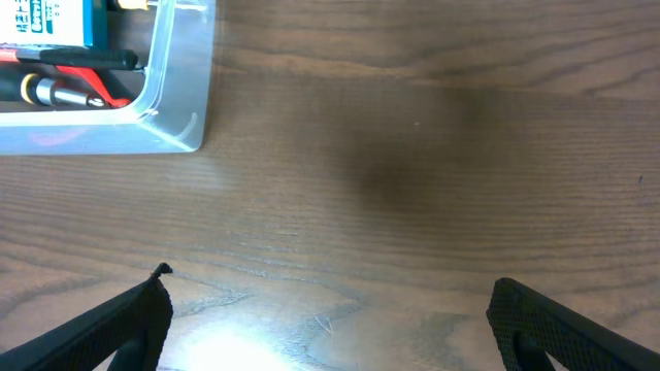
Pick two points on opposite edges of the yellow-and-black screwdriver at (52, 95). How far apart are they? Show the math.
Actual span ≈ 2.1 cm
Edge pixels: (51, 105), (54, 79)
Apparent span = √((54 − 51)² + (105 − 79)²) = 26 px
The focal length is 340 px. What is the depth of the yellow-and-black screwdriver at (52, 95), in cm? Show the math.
Distance from the camera = focal length × actual span ÷ apparent span = 340 × 2.1 ÷ 26 = 27.5 cm
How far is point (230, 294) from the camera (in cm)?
25.0
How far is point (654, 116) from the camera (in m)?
0.27
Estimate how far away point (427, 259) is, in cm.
25.1
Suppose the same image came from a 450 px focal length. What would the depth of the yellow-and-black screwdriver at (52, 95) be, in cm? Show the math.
Distance from the camera = focal length × actual span ÷ apparent span = 450 × 2.1 ÷ 26 = 36.3 cm
